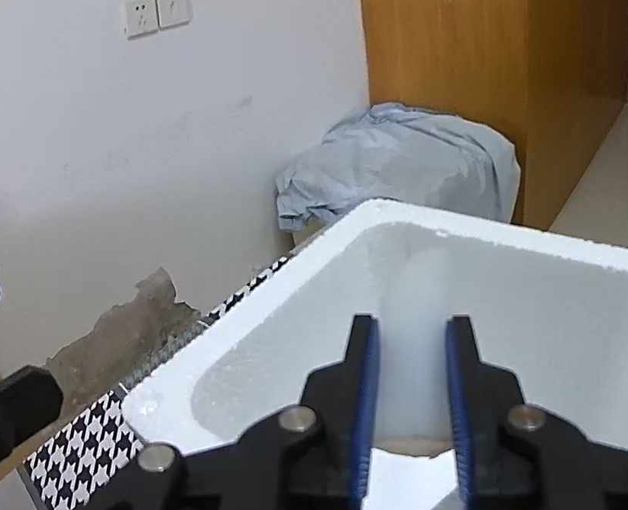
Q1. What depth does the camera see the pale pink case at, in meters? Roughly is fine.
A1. I can't answer that: there isn't a pale pink case in the photo.

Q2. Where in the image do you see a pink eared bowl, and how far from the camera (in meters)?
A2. No pink eared bowl in view, so I can't say.

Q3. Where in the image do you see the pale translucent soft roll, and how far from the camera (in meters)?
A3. (x=413, y=376), 0.1 m

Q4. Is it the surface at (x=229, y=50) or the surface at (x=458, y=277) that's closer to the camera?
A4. the surface at (x=458, y=277)

